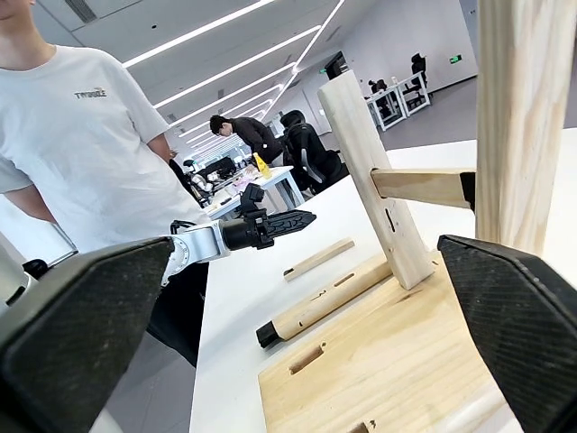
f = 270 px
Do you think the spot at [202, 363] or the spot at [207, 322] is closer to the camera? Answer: The spot at [202, 363] is closest.
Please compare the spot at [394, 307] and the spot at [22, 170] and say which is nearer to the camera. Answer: The spot at [394, 307] is closest.
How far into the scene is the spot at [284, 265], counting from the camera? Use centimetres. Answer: 56.6 cm or so.
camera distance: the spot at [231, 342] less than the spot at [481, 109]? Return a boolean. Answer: false
